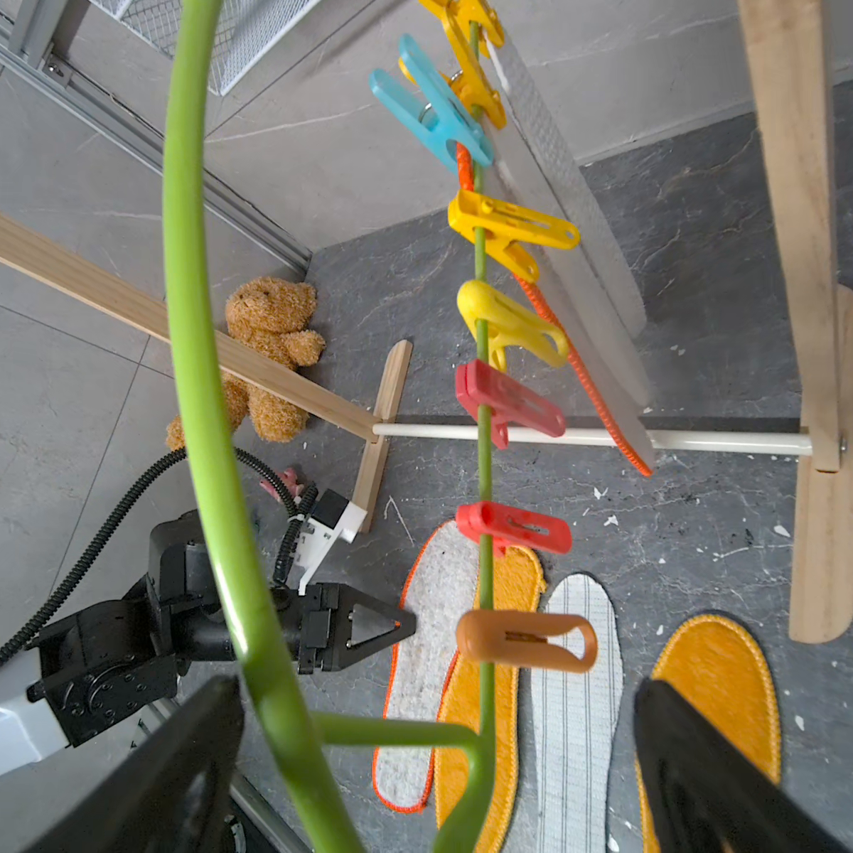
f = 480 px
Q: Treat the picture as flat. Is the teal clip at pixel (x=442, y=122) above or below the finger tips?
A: above
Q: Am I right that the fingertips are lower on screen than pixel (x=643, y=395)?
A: yes
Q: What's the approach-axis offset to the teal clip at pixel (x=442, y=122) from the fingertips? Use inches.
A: 6.4
